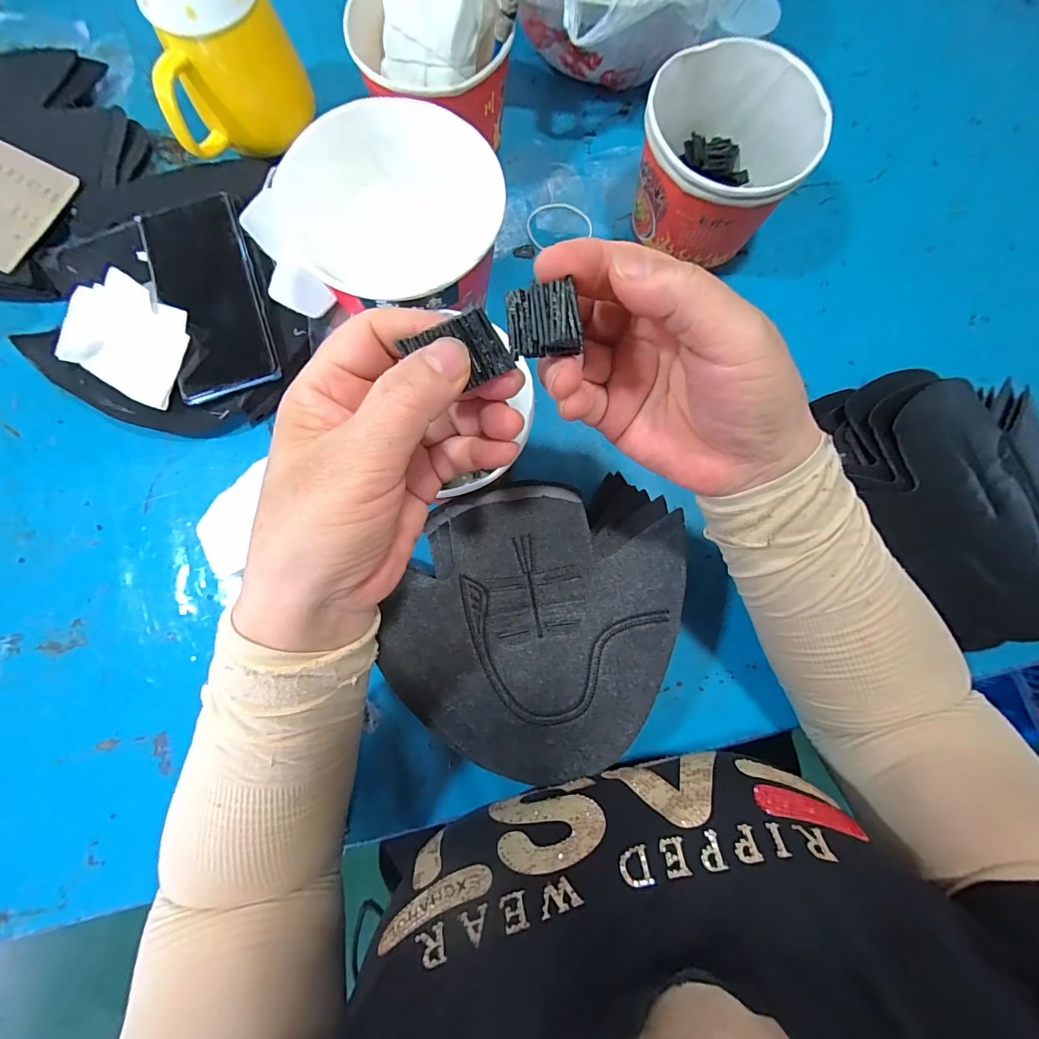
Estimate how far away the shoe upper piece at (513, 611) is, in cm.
26.3
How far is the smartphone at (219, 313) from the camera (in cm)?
32.6
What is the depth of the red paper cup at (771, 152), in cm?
33.4
